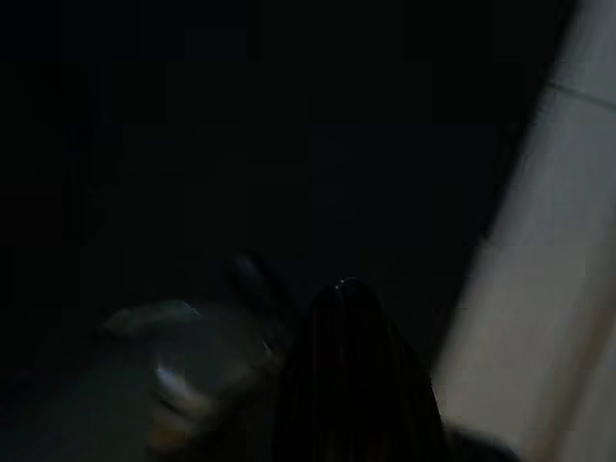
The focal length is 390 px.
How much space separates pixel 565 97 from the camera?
0.65 metres

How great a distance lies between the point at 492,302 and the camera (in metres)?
0.66
